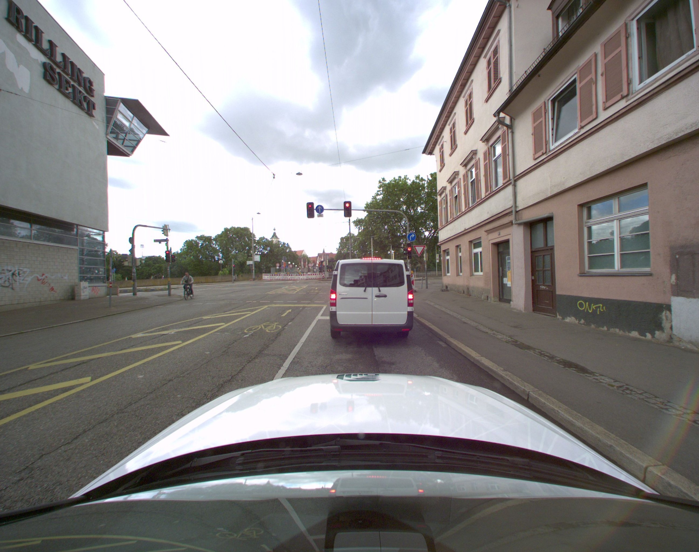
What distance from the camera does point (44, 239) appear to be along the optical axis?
14.6m

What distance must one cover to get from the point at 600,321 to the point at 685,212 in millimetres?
2758

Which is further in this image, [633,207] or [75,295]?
[75,295]

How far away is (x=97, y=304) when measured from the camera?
14266mm

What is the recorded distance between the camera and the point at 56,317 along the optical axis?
1080cm

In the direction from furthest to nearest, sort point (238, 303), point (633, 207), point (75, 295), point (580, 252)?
1. point (75, 295)
2. point (238, 303)
3. point (580, 252)
4. point (633, 207)

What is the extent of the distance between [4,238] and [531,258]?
23306mm

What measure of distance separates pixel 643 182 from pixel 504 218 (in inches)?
194

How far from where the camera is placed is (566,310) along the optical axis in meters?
7.29

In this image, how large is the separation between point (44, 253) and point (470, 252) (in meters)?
23.6

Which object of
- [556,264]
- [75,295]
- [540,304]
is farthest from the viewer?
[75,295]

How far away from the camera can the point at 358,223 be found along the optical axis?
46173 mm

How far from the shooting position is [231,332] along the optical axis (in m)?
6.86

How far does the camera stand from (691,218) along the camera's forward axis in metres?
4.53

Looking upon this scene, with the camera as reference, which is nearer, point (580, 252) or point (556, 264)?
point (580, 252)

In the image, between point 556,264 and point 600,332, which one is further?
point 556,264

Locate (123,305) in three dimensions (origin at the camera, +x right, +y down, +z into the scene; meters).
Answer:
(-12.37, 1.63, 14.02)

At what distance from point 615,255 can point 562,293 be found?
168 cm

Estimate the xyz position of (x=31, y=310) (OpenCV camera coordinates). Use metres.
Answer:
(-15.40, 1.70, 12.49)

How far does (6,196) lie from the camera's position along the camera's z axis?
11.7 metres

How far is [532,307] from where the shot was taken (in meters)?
8.97

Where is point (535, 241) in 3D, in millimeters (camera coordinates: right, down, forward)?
(6154, -1106, 8861)

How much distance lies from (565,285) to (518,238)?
2.50 m
